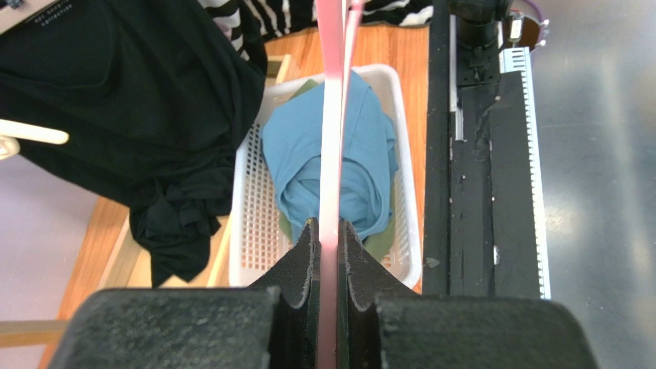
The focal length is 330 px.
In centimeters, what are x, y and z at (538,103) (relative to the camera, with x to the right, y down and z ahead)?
(33.0, -13.5, 52.9)

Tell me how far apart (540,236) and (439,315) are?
52.0cm

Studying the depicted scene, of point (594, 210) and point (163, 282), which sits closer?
point (594, 210)

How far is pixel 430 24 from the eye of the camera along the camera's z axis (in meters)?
0.645

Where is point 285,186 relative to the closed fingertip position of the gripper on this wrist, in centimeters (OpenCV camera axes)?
(-6.6, -2.1, 32.4)

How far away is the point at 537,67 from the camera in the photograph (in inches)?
21.70

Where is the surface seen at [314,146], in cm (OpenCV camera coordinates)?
(-2.5, -5.8, 46.3)

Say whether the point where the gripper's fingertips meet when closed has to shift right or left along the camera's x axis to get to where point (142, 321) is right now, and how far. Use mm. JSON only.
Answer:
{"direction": "left", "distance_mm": 17}

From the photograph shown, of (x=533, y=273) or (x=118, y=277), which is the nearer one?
(x=533, y=273)

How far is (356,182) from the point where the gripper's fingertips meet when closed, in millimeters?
317

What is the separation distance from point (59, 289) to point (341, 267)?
2.674 feet

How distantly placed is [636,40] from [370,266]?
0.684m

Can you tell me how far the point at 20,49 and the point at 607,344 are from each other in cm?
79.0

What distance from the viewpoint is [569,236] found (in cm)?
45.5

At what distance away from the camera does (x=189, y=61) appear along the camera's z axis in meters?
0.414

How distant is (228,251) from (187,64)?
292mm

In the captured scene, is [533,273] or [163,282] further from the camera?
[163,282]

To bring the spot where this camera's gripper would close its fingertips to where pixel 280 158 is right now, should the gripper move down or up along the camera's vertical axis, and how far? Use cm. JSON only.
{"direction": "up", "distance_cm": 6.2}

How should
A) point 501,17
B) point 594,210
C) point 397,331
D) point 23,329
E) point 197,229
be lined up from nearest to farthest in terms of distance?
point 397,331 → point 23,329 → point 594,210 → point 501,17 → point 197,229

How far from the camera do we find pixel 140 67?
0.418 m

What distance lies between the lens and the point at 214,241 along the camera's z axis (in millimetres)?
608

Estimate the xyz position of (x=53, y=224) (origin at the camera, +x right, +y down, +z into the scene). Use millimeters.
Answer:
(-552, 72, 649)

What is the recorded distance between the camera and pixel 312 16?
688 mm

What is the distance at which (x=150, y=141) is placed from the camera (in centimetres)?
52.4

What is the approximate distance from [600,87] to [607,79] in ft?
0.057

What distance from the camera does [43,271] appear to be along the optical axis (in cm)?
63.7

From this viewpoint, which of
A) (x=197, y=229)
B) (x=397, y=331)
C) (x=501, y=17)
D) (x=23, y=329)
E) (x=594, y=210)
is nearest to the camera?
(x=397, y=331)
